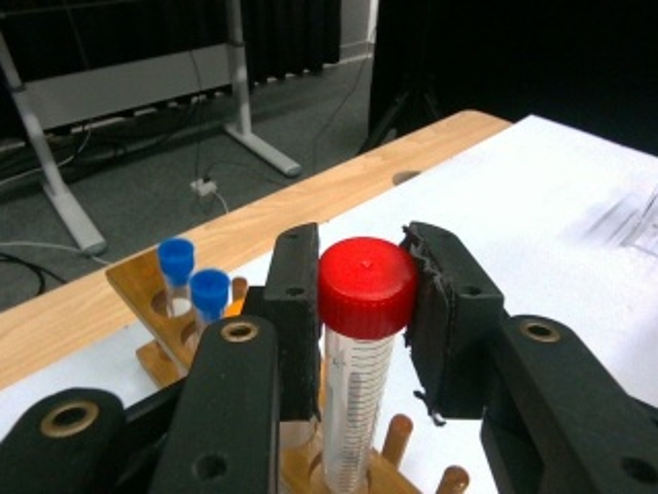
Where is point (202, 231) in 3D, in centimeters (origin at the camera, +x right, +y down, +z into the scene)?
(-12.6, -1.5, 43.9)

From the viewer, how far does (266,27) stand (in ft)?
7.188

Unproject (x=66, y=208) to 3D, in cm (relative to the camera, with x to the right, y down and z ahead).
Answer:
(-85.4, -12.4, 142.3)

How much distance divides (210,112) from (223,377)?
2226mm

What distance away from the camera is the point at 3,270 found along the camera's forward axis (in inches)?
49.56

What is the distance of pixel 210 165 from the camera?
173.6 centimetres

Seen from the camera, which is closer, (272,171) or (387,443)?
(387,443)

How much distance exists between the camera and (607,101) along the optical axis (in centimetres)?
99.7

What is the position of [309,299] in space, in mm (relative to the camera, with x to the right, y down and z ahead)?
(-3, 9, 74)

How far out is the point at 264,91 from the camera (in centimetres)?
233.9

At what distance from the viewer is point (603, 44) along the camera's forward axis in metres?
0.969

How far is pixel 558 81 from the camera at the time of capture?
42.84 inches

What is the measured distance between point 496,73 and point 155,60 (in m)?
1.113

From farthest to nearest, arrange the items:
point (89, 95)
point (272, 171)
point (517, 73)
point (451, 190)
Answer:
point (272, 171) > point (89, 95) > point (517, 73) > point (451, 190)

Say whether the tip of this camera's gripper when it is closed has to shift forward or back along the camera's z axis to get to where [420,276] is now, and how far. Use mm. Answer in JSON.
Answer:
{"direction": "back", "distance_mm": 26}

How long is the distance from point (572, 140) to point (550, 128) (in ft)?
0.130

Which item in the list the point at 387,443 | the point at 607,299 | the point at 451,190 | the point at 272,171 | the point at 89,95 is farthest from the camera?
the point at 272,171

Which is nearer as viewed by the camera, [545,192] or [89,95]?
[545,192]

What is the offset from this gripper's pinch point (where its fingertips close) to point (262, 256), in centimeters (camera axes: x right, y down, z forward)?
(-6.6, 0.1, 27.0)

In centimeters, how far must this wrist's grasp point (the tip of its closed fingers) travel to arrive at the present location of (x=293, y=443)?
8.8

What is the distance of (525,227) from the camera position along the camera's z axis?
1.422 ft

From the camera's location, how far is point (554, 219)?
0.445 meters

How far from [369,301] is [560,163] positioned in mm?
543

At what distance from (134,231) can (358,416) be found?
1.443 meters

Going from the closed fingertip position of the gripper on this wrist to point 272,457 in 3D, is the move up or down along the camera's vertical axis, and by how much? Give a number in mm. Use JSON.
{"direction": "down", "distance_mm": 17}

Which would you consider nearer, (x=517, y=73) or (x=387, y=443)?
(x=387, y=443)

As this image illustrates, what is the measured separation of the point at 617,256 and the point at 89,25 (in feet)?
6.178
